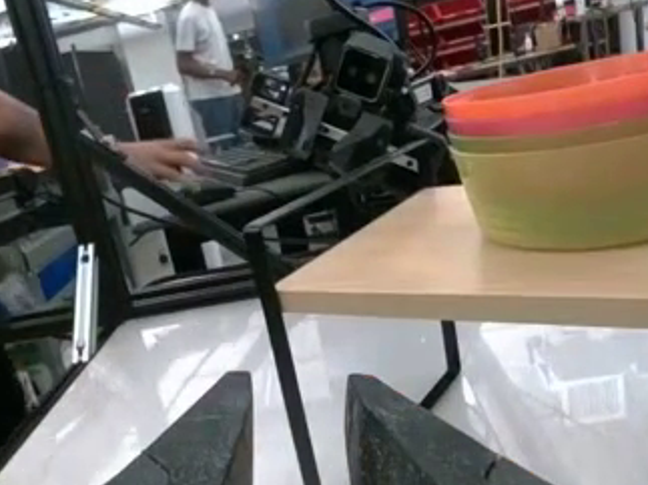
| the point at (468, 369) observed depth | 518 mm |
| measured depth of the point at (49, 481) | 474 mm |
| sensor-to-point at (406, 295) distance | 292 mm |
